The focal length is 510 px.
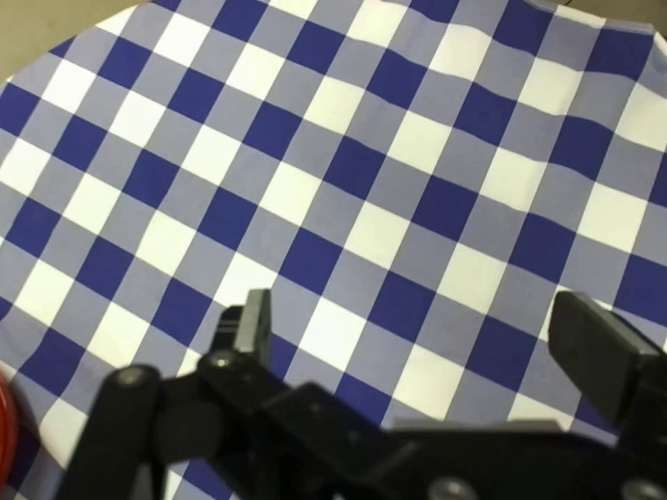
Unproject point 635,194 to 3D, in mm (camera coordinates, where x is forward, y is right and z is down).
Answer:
(405, 233, -43)

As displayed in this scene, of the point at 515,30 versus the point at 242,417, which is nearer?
the point at 242,417

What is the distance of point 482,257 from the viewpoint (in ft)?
1.330

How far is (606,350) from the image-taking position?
0.135 m

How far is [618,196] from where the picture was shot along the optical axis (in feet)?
1.329

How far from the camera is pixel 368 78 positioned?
447 millimetres

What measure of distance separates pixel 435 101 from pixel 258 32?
17.5 centimetres

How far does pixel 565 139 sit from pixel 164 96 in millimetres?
348

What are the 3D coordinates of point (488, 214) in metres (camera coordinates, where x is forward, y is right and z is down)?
(0.412, 0.123, -0.028)

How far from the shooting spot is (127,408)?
9.6 centimetres

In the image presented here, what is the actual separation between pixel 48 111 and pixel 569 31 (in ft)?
1.548

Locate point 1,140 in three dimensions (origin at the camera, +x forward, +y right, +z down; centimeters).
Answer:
(47.1, -31.5, -10.4)

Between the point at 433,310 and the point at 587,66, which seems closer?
the point at 433,310

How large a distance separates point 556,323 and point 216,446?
10.8cm

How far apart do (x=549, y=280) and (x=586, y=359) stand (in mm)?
270

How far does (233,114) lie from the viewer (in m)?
0.452

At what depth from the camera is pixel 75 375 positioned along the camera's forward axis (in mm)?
418

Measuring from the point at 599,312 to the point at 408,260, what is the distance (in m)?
0.266

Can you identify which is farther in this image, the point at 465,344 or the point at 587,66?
the point at 587,66

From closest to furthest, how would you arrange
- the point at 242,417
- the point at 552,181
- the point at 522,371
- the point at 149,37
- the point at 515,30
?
1. the point at 242,417
2. the point at 522,371
3. the point at 552,181
4. the point at 515,30
5. the point at 149,37

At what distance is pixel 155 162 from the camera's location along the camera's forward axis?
1.476 feet

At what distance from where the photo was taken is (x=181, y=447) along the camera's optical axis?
111 mm

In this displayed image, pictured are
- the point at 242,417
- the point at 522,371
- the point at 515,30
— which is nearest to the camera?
the point at 242,417
